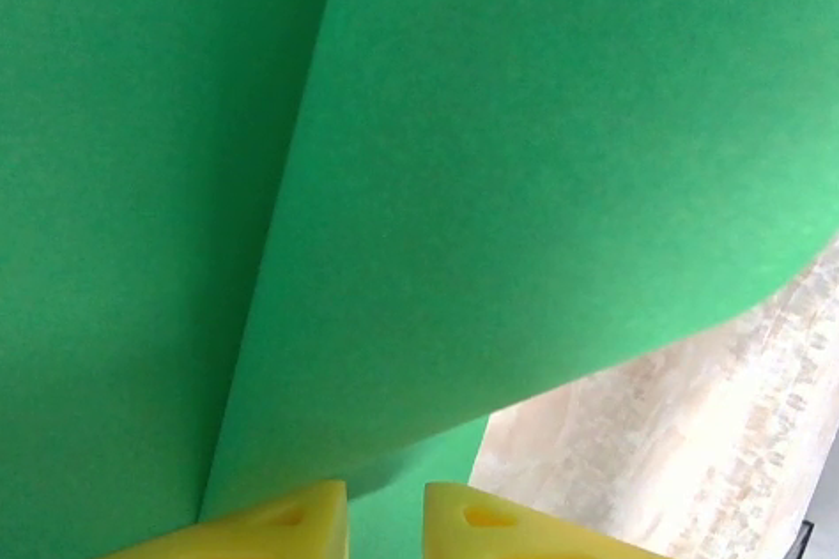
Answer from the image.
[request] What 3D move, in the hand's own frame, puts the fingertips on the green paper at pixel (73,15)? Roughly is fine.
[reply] Move the gripper 2 centimeters to the left, 7 centimeters up and 2 centimeters back.
